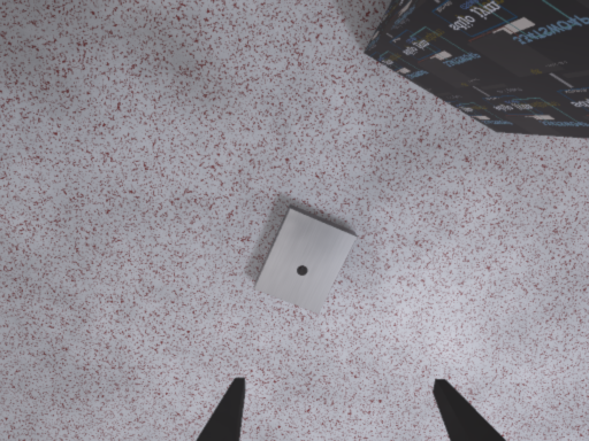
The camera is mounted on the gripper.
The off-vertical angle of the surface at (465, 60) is 0 deg.
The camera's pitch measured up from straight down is 15 deg.
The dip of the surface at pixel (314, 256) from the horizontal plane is 0 deg.
